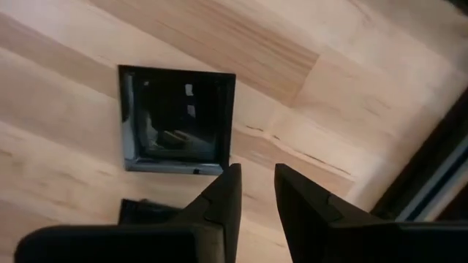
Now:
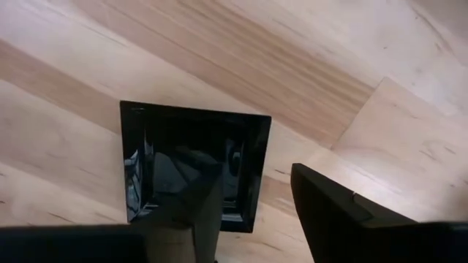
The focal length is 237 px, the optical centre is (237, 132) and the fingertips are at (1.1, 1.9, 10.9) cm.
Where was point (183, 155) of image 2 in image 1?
[169, 114]
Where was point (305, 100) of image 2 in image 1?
[264, 65]
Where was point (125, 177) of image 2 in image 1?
[122, 136]
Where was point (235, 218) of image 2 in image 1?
[215, 168]
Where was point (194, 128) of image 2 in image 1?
[176, 88]
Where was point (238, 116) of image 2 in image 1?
[211, 77]
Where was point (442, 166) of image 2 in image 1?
[379, 118]
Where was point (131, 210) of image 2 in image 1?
[128, 163]
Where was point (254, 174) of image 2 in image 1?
[225, 128]
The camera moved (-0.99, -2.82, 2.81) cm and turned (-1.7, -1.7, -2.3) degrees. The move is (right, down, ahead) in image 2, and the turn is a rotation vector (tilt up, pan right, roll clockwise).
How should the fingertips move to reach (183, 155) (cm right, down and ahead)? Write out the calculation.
Match in image 1: (169, 114)
Lens distortion: small
Corrected for the turn = (169, 114) rotated by (1.7, 1.7, 2.3) degrees = (177, 105)
Parallax in y = 105 - 155 = -50 px
Pixels from centre = 105 - 132 = -27 px
Depth = (focal length * move down - pixels from centre * move ahead) / parallax = (237 * (-2.82) - (-27) * 2.81) / (-50) = (-668.34 - (-75.87)) / (-50) = -592.47 / (-50) = 11.8 cm
Right of the camera = (x - centre x) * depth / focal length = (183 - 237) * 11.8 / 237 = -2.7 cm
Down from the camera = (y - centre y) * depth / focal length = (155 - 132) * 11.8 / 237 = 1.1 cm
Offset = (right, down, depth) - fingertips = (-2.7, 1.1, 11.8) - (1.1, 1.9, 10.9) = (-3.8, -0.8, 0.9) cm
If I closed now, would that point be between the fingertips? maybe
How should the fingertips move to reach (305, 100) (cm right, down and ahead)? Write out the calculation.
Match in image 1: (264, 65)
Lens distortion: small
Corrected for the turn = (264, 65) rotated by (1.7, 1.7, 2.3) degrees = (274, 58)
Parallax in y = 58 - 100 = -42 px
Pixels from centre = 58 - 132 = -74 px
Depth = (focal length * move down - pixels from centre * move ahead) / parallax = (237 * (-2.82) - (-74) * 2.81) / (-42) = (-668.34 - (-207.94)) / (-42) = -460.4 / (-42) = 11.0 cm
Right of the camera = (x - centre x) * depth / focal length = (305 - 237) * 11.0 / 237 = 3.2 cm
Down from the camera = (y - centre y) * depth / focal length = (100 - 132) * 11.0 / 237 = -1.5 cm
Offset = (right, down, depth) - fingertips = (3.2, -1.5, 11.0) - (1.1, 1.9, 10.9) = (2.1, -3.4, 0.1) cm
If I closed now, would that point be between the fingertips? no
